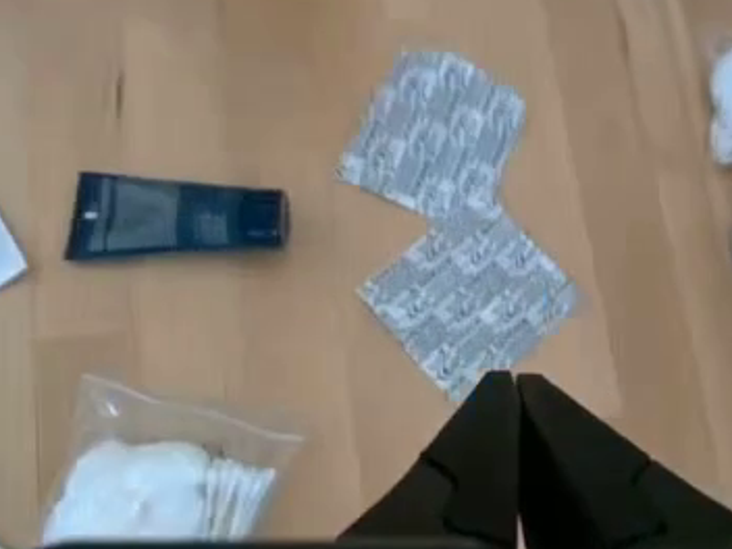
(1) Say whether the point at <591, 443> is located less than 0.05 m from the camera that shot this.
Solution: no
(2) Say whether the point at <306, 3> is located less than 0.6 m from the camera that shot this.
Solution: yes
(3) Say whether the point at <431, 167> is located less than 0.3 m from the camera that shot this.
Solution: no
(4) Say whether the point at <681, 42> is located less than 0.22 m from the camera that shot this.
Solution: no
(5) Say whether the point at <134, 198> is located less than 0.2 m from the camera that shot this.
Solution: no
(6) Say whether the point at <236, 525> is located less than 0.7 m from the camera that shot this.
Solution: yes
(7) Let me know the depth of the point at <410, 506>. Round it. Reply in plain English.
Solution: In this image, the depth of the point at <410, 506> is roughly 0.06 m.
